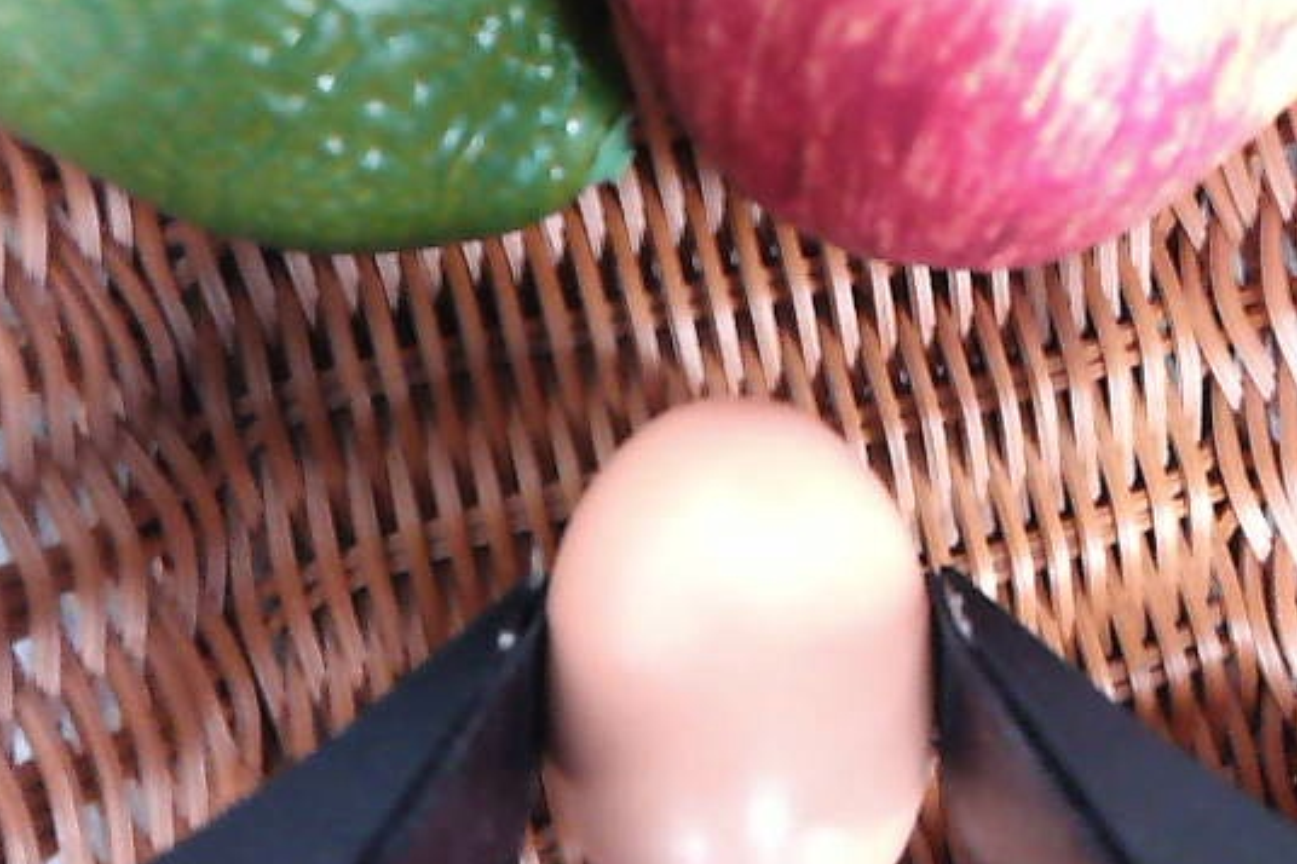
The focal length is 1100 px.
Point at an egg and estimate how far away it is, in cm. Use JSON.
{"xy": [736, 768], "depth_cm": 10.3}
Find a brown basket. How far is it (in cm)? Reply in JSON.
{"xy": [248, 470], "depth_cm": 13.8}
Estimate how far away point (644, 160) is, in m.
0.144
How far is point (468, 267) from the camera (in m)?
0.141
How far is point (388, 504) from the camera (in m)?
0.143
